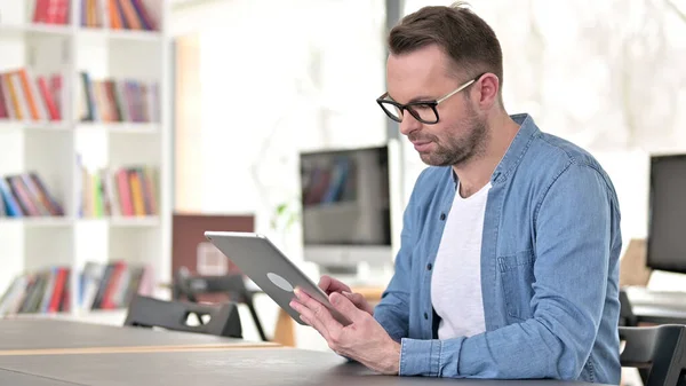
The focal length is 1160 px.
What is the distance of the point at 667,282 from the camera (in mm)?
5016

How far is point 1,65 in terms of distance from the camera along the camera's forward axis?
5.29 meters

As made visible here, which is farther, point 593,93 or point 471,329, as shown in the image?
point 593,93

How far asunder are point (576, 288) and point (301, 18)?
544 centimetres

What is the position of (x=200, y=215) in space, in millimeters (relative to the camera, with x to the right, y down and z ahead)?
(-731, 117, 5973)

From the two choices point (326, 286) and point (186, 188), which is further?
point (186, 188)

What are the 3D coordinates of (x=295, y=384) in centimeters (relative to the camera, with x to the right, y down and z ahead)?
(-7, 26, 159)

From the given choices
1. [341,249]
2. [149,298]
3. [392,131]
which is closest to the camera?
[149,298]

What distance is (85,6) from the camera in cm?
542

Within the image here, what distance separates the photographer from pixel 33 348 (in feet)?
7.07

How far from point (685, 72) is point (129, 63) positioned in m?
2.61

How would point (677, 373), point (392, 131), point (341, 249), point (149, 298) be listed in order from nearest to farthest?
1. point (677, 373)
2. point (149, 298)
3. point (341, 249)
4. point (392, 131)

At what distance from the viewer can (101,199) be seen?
5.48 metres

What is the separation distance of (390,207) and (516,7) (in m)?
1.25

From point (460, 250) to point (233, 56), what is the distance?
5.81 metres

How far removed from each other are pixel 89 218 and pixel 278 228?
1.27m

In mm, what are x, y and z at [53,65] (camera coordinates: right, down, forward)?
(-1339, -586, 5371)

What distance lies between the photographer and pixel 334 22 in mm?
6816

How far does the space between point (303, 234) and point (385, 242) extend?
0.57m

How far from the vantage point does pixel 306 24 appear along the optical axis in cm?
704

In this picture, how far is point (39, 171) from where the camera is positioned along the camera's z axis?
5.38 meters

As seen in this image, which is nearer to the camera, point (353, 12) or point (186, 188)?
point (353, 12)

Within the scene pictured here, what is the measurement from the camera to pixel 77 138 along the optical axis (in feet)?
18.2
